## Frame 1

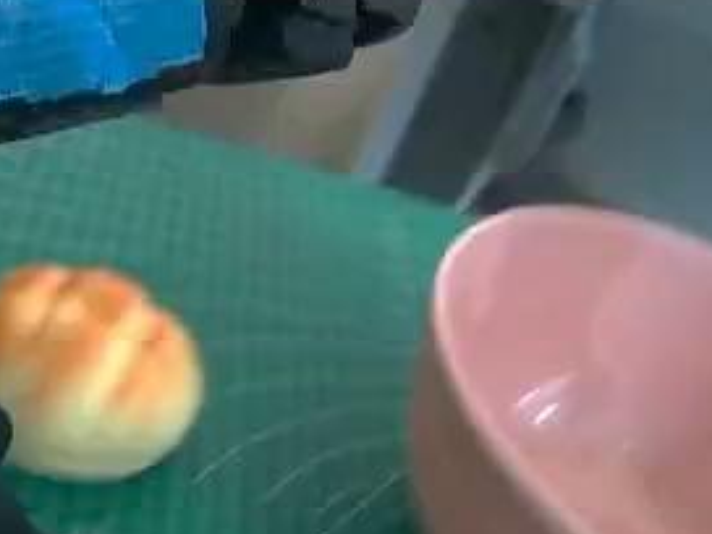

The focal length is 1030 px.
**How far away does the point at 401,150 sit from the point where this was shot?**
150cm

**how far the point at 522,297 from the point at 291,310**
11cm

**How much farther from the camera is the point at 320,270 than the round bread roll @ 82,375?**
17cm

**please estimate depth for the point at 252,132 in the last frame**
178cm

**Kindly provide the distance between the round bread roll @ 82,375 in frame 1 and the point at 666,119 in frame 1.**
89cm

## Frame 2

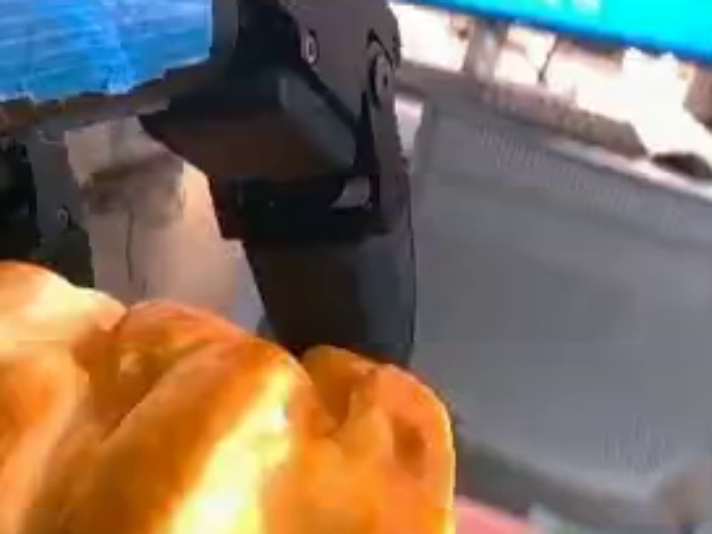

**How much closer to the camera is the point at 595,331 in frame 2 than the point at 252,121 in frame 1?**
74cm

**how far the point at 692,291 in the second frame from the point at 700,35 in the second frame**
37cm

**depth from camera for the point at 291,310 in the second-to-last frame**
45cm

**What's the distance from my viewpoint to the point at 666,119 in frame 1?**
108cm

